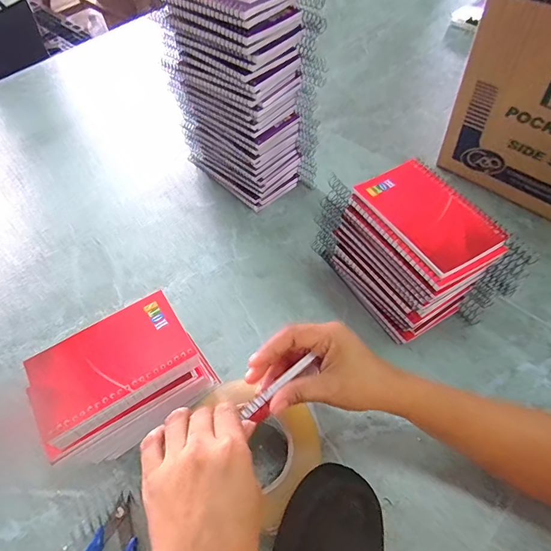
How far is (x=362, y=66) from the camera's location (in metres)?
0.842

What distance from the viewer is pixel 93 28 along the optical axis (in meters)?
2.013

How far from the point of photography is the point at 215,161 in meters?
0.631

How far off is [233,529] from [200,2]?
46.0 centimetres

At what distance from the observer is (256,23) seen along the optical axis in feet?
1.341

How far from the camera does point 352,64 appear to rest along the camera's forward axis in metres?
0.837

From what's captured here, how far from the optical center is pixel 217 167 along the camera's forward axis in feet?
2.096

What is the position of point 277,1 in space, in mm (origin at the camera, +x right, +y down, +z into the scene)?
(2, -276, 418)

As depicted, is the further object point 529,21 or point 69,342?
point 529,21

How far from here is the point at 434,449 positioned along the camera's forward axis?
0.415m

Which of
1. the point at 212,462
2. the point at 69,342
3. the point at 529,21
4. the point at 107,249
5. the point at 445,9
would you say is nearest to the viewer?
the point at 212,462

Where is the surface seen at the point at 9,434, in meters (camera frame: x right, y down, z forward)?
(-0.288, 0.172, 0.448)

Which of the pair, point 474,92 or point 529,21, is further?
point 474,92

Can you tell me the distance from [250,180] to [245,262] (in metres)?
0.122

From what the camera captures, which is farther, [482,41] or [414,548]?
[482,41]

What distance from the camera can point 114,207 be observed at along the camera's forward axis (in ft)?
2.116

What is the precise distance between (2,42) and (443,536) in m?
1.760

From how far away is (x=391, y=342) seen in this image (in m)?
0.480

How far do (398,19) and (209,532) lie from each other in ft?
3.404

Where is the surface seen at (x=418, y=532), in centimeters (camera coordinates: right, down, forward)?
(13.1, 23.5, 38.0)

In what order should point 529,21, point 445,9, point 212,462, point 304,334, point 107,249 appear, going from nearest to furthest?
1. point 212,462
2. point 304,334
3. point 529,21
4. point 107,249
5. point 445,9

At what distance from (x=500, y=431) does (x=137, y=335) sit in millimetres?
320

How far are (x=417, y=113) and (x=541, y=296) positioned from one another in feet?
1.280
